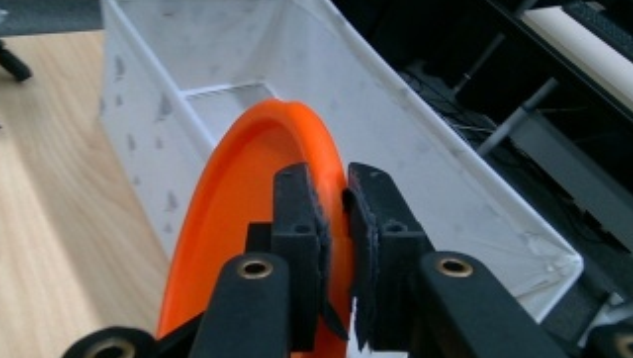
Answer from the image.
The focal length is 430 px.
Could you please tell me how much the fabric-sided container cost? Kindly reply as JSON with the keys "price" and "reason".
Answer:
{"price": null, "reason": "The price can't be told from the photo."}
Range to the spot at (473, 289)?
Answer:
6.8 cm.
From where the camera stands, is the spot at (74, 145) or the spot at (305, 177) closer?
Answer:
The spot at (305, 177).
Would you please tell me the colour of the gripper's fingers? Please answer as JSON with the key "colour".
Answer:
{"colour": "black"}
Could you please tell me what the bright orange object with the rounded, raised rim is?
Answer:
It looks like a plate or shallow dish, held by the gripper.
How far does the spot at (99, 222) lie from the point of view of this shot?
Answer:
44.7 cm.
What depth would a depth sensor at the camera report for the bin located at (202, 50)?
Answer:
56.1 cm.
